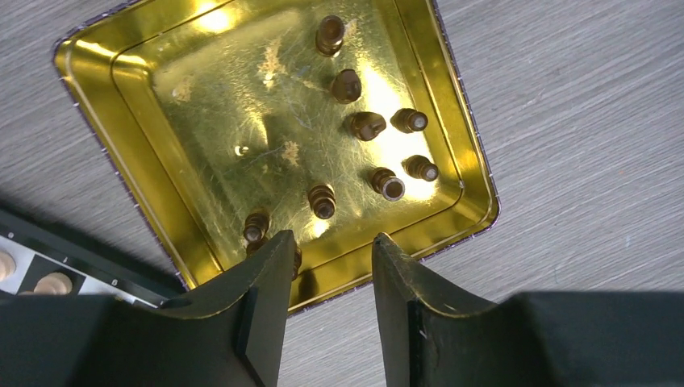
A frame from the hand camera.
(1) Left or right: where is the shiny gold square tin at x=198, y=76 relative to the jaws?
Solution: Left, as far as I can tell.
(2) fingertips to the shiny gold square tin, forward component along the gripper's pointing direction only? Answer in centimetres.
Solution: 10.4cm more.
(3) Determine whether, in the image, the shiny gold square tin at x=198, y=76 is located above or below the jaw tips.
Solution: In the image, the shiny gold square tin at x=198, y=76 is above the jaw tips.
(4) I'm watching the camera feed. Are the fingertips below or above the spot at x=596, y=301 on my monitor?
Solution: The fingertips appear above the spot at x=596, y=301 in the image.
